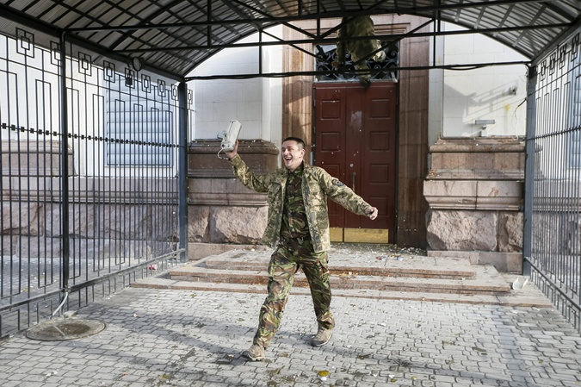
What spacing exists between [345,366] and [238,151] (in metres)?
5.98

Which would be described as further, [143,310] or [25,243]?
[25,243]

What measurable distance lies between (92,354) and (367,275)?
421cm

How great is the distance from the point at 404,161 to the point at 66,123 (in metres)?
6.10

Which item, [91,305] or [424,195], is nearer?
[91,305]

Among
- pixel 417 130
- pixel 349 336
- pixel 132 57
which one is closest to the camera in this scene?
pixel 349 336

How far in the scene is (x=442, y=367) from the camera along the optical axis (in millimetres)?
4805

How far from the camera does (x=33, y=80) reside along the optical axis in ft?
38.2

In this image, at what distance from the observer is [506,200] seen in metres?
8.91

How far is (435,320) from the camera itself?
6.32 m

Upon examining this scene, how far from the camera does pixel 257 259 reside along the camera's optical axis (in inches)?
344

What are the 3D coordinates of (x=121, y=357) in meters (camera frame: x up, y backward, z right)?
(-1.54, -5.08, -1.59)

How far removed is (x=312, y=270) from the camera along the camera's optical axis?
5.21 meters

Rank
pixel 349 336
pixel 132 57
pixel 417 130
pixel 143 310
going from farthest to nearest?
pixel 417 130, pixel 132 57, pixel 143 310, pixel 349 336

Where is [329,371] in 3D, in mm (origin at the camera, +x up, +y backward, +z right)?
(-1542, -4691, 337)

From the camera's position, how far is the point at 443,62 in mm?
9453

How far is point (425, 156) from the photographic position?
10047 mm

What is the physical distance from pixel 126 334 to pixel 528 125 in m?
6.82

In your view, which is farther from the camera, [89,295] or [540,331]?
[89,295]

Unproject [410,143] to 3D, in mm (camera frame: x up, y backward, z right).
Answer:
(939, -10148, 2251)

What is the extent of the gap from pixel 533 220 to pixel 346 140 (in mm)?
3750

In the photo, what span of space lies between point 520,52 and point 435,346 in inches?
212

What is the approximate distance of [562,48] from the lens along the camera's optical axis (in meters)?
6.97
